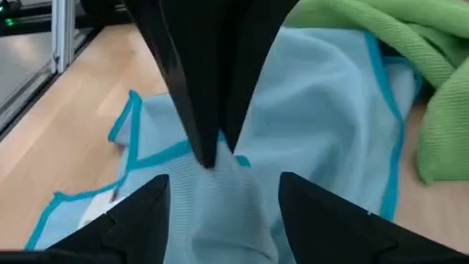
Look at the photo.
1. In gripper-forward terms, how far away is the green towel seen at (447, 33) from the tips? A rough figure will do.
12 cm.
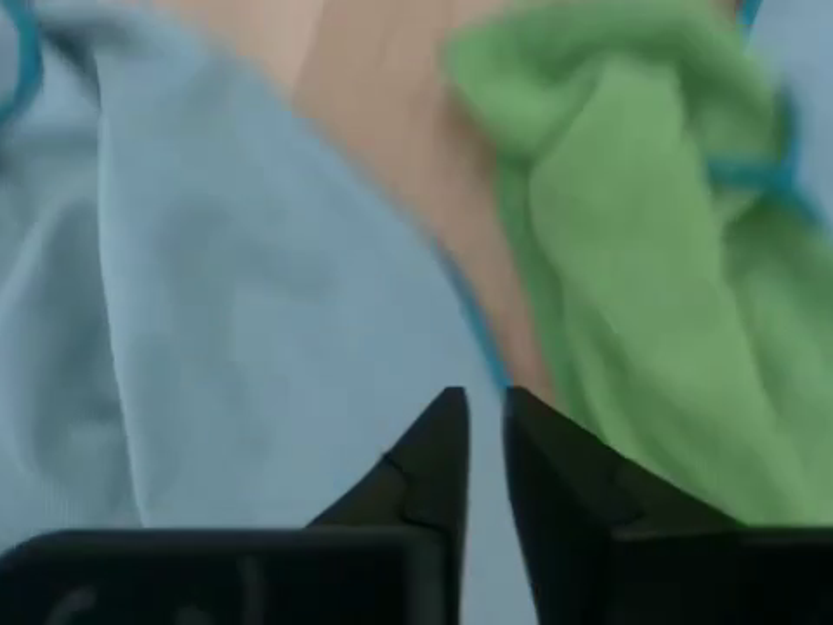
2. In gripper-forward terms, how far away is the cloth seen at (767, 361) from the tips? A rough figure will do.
7 cm.
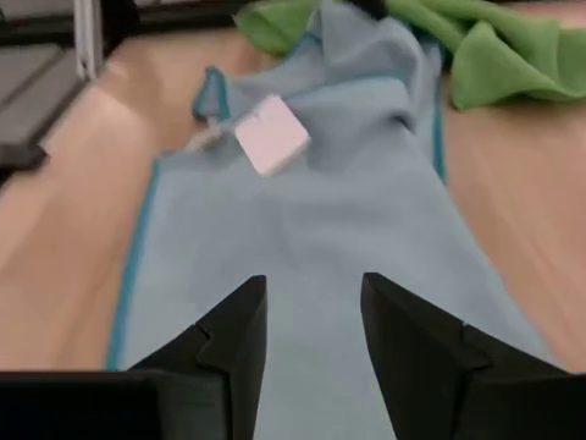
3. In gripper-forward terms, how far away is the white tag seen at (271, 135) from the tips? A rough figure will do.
14 cm.
